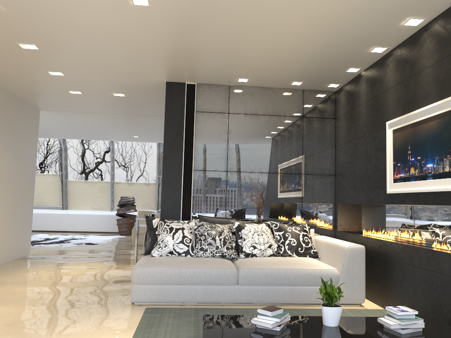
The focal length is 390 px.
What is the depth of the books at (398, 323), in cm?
303.6
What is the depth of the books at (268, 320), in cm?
301.3
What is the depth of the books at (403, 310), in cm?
305.1
